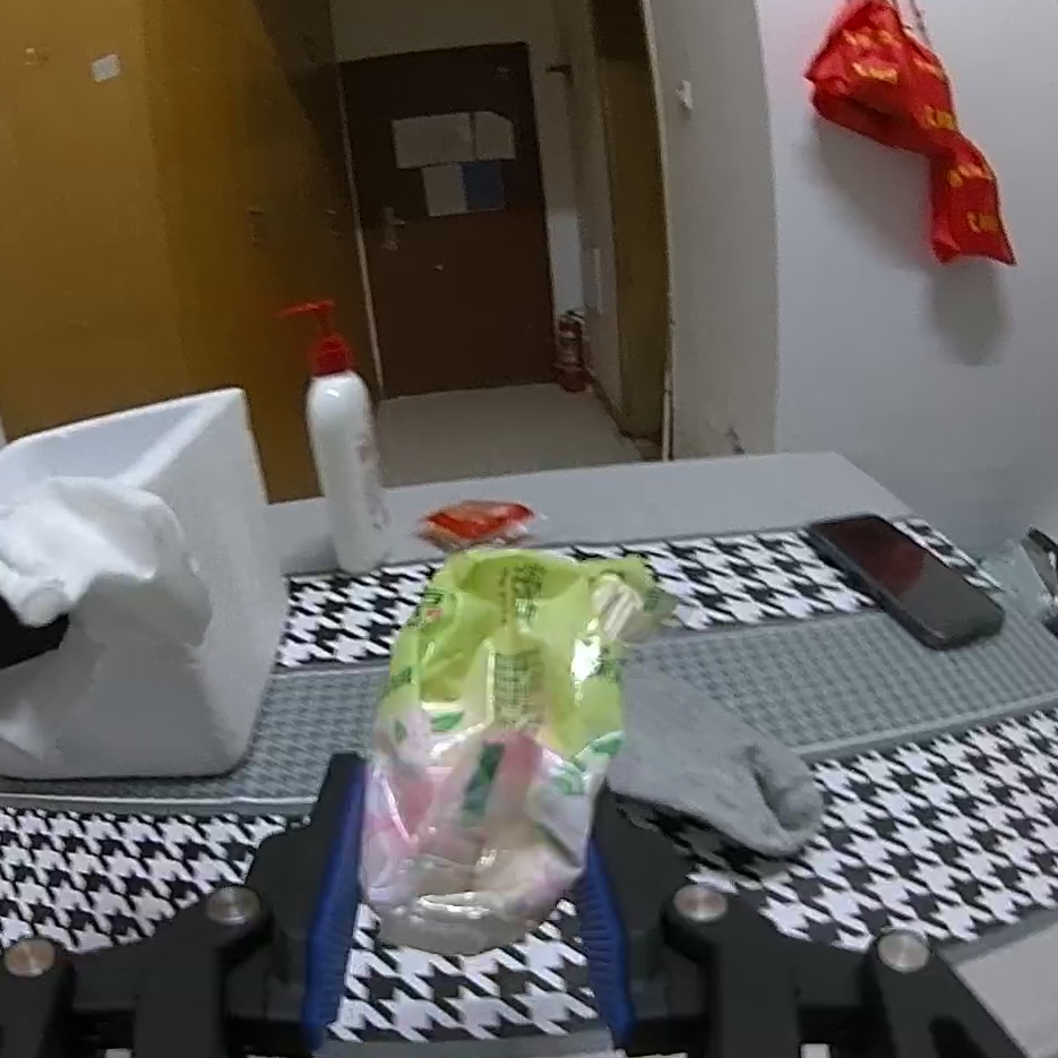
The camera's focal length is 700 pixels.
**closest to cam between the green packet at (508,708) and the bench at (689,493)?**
green packet

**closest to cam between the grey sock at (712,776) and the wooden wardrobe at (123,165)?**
grey sock

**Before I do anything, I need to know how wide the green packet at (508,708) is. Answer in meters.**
0.04

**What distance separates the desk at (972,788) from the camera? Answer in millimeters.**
259

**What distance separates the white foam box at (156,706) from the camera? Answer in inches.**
12

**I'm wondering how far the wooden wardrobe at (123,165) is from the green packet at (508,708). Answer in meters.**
1.61

